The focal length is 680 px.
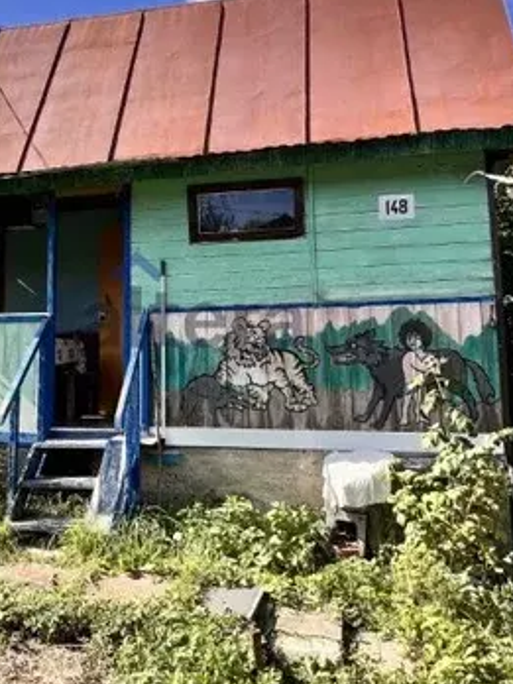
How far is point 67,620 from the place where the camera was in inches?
151

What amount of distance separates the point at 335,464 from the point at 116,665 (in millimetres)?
3407

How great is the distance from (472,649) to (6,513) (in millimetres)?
4120

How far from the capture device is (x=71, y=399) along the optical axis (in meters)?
8.66

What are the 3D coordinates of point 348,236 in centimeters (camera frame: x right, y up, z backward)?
(92, 109, -697)

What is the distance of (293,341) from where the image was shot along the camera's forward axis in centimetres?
695

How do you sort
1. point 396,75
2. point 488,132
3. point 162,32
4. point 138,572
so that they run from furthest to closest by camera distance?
point 162,32 → point 396,75 → point 488,132 → point 138,572

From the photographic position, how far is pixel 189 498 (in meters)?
7.05

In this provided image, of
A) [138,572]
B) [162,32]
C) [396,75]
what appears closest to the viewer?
[138,572]

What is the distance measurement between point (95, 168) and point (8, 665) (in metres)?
5.21

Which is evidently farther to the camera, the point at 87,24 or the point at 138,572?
the point at 87,24

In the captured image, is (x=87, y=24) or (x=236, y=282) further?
(x=87, y=24)

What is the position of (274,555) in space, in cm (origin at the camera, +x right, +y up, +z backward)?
(13, -182, -594)

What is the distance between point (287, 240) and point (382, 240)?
96 cm

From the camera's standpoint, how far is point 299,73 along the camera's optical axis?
8013 mm

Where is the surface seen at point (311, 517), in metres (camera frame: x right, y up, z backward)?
(0.49, -1.64, -6.51)

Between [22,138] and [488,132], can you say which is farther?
[22,138]

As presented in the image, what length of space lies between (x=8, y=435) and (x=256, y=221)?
3481 mm

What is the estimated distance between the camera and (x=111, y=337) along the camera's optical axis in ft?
30.1

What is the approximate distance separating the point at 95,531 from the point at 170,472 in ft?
4.38

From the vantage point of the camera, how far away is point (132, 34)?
9230 millimetres

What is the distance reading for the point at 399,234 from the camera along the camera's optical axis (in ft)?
22.5

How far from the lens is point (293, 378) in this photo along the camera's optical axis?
6.92 meters
